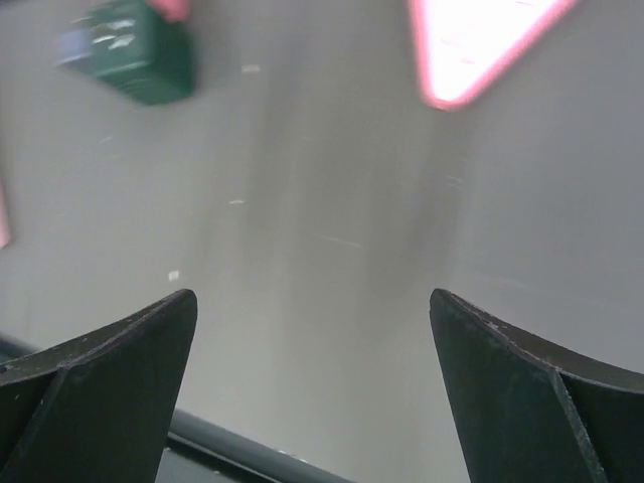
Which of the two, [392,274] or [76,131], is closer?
[392,274]

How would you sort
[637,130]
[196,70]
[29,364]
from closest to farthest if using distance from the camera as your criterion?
[29,364] → [637,130] → [196,70]

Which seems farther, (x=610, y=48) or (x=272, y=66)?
(x=272, y=66)

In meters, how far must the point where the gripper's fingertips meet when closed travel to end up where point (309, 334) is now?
0.168

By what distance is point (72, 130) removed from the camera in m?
0.375

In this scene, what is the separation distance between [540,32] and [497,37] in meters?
0.046

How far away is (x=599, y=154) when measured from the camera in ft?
0.800

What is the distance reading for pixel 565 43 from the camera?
24.7 centimetres

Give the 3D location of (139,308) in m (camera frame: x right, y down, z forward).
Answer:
(-0.167, 0.058, 0.359)

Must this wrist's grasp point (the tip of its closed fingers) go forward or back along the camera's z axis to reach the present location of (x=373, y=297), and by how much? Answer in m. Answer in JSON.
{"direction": "forward", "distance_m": 0.143}

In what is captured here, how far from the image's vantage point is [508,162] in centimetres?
26.0

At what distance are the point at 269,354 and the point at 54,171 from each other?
28.1cm

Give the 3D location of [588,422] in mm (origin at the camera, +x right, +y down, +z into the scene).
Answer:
(43, 29, 63)

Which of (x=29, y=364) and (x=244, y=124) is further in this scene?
(x=244, y=124)

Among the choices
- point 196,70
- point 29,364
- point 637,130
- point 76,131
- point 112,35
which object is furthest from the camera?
point 76,131

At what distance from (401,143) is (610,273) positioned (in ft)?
0.517

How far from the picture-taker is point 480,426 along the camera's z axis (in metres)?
0.104

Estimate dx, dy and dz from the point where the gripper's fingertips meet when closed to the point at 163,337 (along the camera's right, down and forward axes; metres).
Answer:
(-0.044, 0.008, -0.031)

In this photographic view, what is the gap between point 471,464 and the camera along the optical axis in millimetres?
111

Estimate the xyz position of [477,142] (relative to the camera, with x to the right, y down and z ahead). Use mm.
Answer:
(105, -69, 266)

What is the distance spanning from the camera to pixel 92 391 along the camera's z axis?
8.1 cm

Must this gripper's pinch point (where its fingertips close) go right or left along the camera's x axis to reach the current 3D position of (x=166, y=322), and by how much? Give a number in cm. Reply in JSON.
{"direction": "left", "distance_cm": 4.4}

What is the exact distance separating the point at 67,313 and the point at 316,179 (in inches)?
11.32

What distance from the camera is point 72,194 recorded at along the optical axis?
0.379 meters

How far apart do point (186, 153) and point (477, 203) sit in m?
0.238

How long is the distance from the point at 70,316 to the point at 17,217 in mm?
120

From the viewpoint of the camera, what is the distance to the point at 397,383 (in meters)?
0.289
